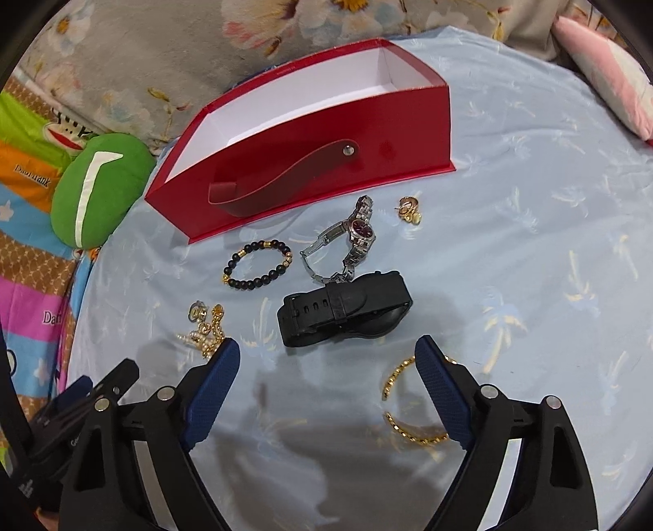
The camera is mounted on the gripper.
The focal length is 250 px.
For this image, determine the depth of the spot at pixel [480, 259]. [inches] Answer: 6.5 in
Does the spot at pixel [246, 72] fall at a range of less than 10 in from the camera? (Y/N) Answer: N
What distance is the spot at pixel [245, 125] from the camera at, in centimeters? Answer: 38.2 cm
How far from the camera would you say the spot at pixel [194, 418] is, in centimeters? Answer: 6.5 cm
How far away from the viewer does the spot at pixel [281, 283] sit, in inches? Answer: 8.4 in
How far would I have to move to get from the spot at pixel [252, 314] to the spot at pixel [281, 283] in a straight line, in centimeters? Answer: 3.8 cm
